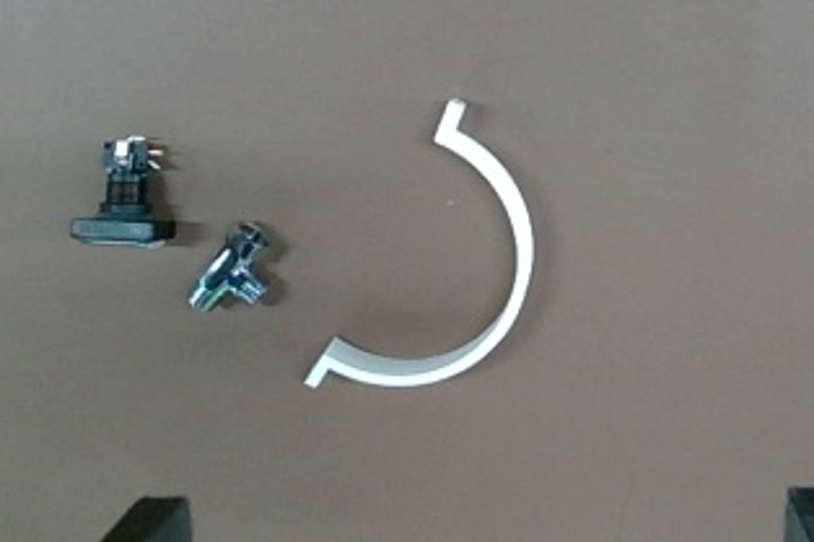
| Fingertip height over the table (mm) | 434 |
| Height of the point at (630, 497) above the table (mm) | 0 |
